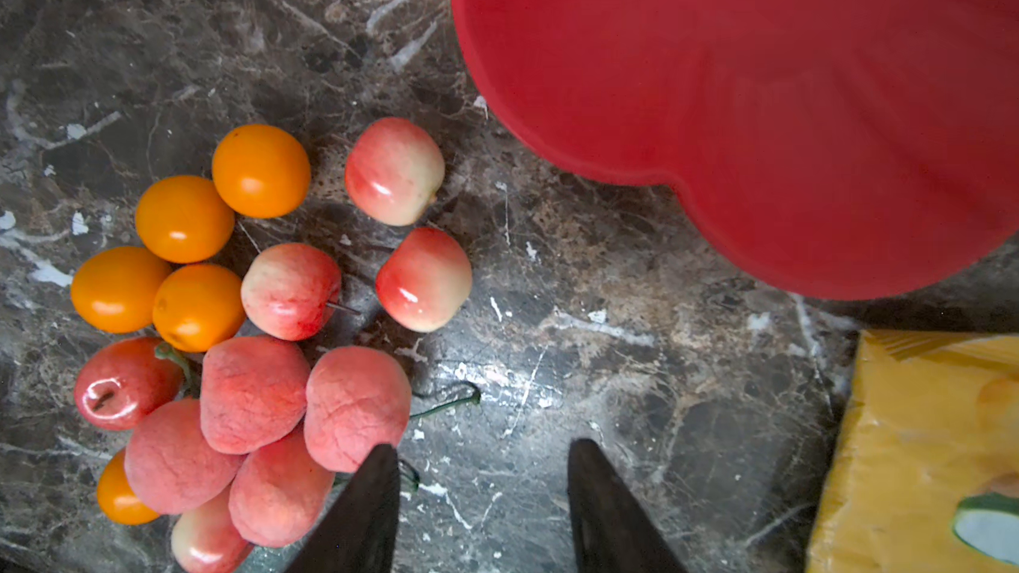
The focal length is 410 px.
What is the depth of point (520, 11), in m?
0.117
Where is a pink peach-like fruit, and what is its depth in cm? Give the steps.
Location: (395, 165)
Edge pixels: (370, 215), (419, 127)
Apparent size = sqrt((419 - 370)^2 + (215 - 127)^2) = 101 px
Physical size: about 3.3 cm
Distance from the camera = focal length * physical size / apparent size = 410 * 3.3 / 101 = 13.4 cm
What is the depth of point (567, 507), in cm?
18.1
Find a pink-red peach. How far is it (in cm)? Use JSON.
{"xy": [254, 375], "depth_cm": 14.9}
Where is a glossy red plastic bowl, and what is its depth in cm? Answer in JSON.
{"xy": [816, 72], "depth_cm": 14.2}
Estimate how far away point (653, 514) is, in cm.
17.7
